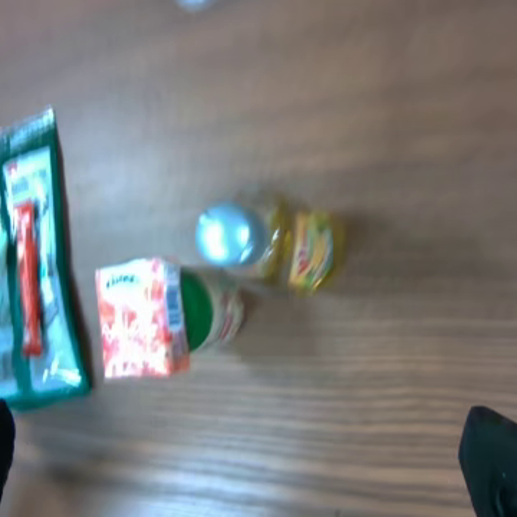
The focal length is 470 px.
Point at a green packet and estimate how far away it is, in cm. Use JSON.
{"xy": [13, 165], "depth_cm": 48.4}
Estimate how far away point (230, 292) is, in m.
0.366
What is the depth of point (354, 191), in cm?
35.2
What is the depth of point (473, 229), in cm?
31.8
